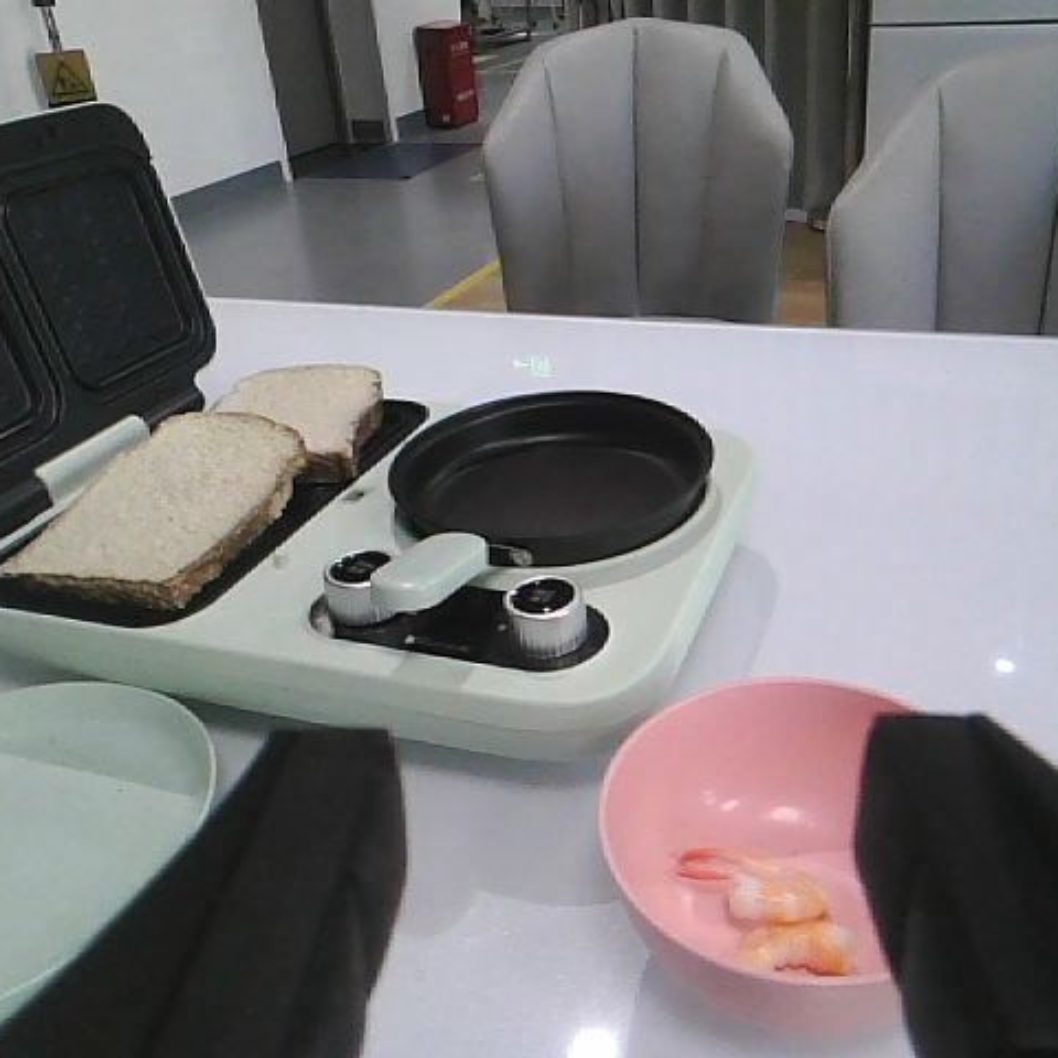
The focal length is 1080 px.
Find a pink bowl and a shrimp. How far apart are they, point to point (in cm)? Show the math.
Pink bowl: pixel (750, 765), depth ~ 40.5 cm
Shrimp: pixel (770, 891), depth ~ 36.4 cm
Gap across the image ~ 3.2 cm
Depth gap = 40.5 - 36.4 = 4.1 cm
Distance = sqrt(gap across the image**2 + depth gap**2) = sqrt(3.2**2 + 4.1**2) = 5.2 cm
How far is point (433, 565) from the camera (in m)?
0.425
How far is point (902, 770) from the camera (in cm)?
9.3
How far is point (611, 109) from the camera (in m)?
1.754
